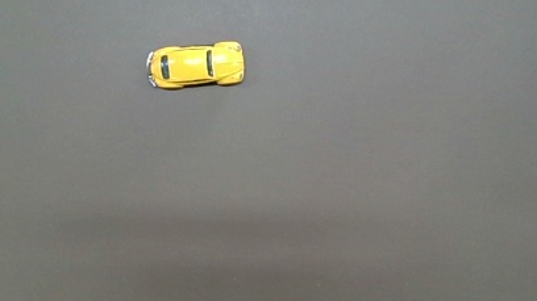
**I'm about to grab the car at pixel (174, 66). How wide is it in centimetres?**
4.3

